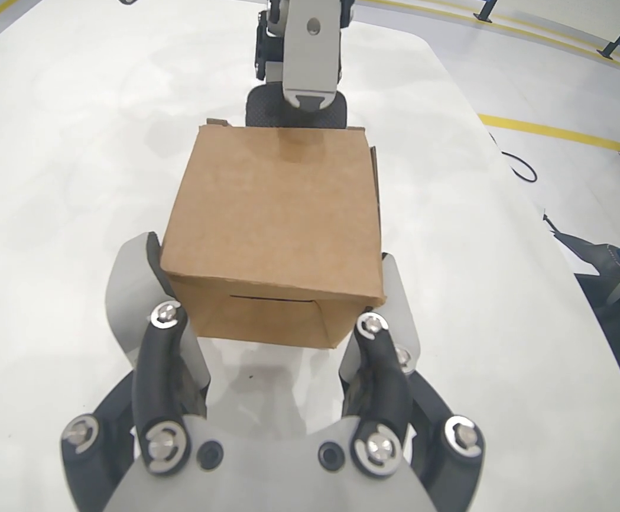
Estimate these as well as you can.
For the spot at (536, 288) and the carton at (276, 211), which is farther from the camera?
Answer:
spot at (536, 288)
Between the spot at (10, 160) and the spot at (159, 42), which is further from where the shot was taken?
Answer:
spot at (159, 42)
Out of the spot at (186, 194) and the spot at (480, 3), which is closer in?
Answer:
spot at (186, 194)
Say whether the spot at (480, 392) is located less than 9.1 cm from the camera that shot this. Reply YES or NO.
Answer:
NO
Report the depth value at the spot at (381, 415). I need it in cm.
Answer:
6.7
